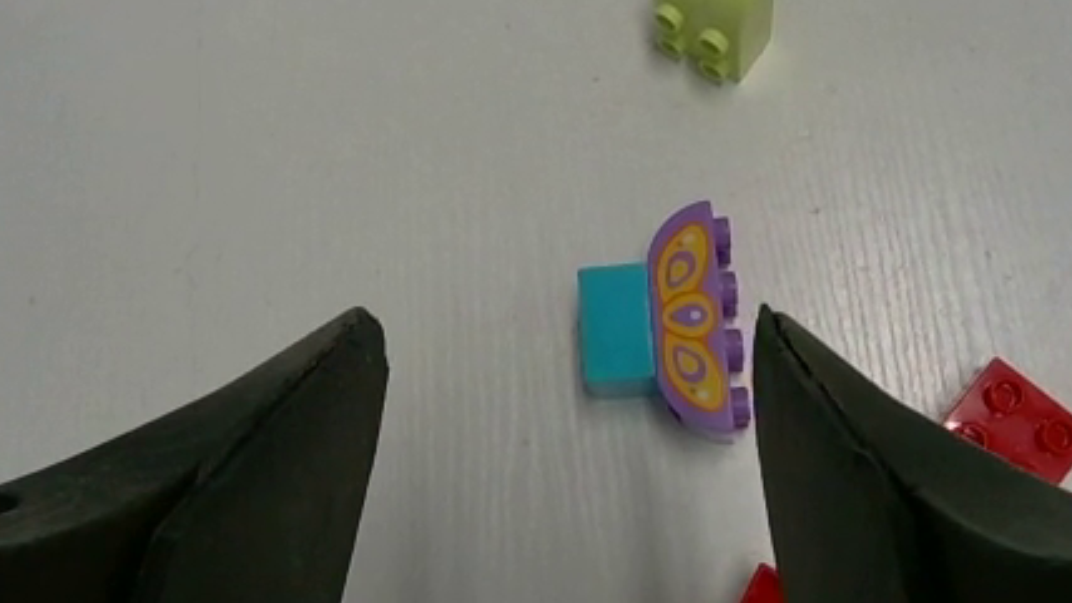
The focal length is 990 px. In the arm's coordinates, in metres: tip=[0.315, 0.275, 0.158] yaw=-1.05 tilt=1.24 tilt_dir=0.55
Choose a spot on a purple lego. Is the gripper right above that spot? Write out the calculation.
Purple lego: at (699, 350)
Going straight down, the gripper lands at: (635, 454)
Error right in the image ≈ 0.020 m
Error up in the image ≈ 0.022 m
Image right, in the arm's axes = (cos(yaw), sin(yaw)) = (cos(-1.05), sin(-1.05)) = (0.498, -0.867)
Image up, in the arm's axes = (-sin(yaw), cos(yaw)) = (0.867, 0.498)
Move = error right × image right + error up × image up = 0.020 × (0.498, -0.867) + 0.022 × (0.867, 0.498) = (0.029, -0.006) m
Goal = tip + move = (0.315, 0.275) + (0.029, -0.006) = (0.344, 0.269) m
Distance to move = √(0.029² + (-0.006)²) = 0.030 m
Lined up (within 0.02 m)? 0.030 ≥ 0.02, so no
